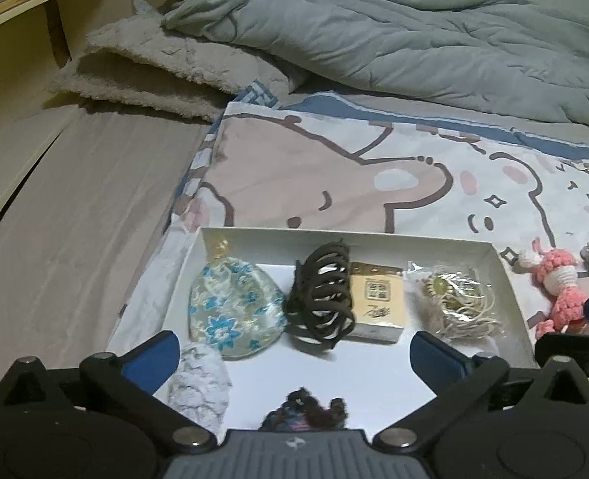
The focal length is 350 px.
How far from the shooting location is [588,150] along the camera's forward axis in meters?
0.573

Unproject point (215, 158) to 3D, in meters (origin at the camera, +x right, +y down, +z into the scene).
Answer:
(-0.109, -0.112, 0.468)

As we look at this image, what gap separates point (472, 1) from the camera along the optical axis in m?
0.787

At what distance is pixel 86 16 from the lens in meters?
0.710

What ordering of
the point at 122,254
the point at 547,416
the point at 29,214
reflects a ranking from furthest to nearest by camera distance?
the point at 29,214 > the point at 122,254 > the point at 547,416

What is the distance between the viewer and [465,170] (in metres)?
0.483

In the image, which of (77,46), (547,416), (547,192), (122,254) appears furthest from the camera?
(77,46)

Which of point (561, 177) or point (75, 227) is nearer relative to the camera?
point (75, 227)

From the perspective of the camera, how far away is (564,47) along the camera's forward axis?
71.8cm

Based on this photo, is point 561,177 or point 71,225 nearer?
point 71,225

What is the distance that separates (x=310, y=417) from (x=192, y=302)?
15.6 centimetres

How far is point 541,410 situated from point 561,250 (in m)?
0.387

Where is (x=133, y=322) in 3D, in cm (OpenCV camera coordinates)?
(-15.2, 7.6, 29.9)

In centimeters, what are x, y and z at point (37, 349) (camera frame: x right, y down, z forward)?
(-27.8, 11.5, 29.1)

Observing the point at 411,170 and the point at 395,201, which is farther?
the point at 411,170

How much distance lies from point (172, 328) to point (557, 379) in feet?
0.890

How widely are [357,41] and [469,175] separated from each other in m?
0.348

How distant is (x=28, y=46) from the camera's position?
0.616 meters

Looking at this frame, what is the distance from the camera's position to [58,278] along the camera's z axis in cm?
35.6

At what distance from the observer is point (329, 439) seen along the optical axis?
0.192 ft

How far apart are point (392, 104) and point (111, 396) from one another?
0.711 m

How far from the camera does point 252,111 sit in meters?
0.522

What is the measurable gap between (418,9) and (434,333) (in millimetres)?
905
